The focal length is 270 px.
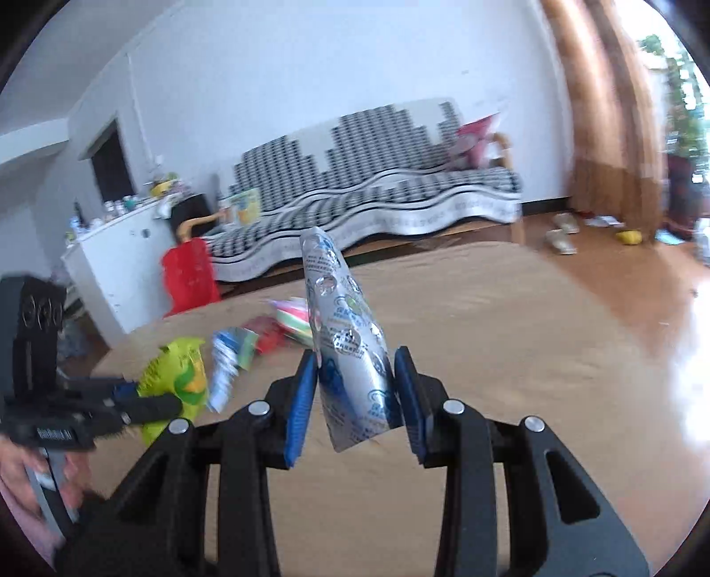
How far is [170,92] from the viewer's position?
4.336ft

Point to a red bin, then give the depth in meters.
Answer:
(189, 275), 1.148 meters

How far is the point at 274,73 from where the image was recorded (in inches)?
51.85

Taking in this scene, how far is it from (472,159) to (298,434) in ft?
4.159

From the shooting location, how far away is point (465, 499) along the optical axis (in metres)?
0.043

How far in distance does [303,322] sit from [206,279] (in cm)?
96.2

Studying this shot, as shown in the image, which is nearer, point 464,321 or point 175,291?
point 464,321

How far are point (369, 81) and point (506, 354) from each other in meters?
1.774

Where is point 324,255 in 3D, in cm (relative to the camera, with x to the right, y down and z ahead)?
(-1.7, -1.9, 13.9)

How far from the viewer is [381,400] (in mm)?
96

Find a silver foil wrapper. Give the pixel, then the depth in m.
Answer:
(351, 351), 0.106 m

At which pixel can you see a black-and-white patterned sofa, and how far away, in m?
[377, 191], 1.098 m

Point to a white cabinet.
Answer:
(120, 258)

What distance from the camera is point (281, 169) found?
4.959 ft

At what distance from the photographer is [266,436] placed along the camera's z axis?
0.227ft

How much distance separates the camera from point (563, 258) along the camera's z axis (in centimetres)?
113.9

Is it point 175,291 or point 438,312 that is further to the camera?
point 175,291

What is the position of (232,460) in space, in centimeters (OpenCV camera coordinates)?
(-3.2, 4.3, 5.5)

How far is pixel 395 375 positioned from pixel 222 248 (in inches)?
50.62

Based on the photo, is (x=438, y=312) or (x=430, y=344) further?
(x=438, y=312)

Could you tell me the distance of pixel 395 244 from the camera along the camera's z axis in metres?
1.091
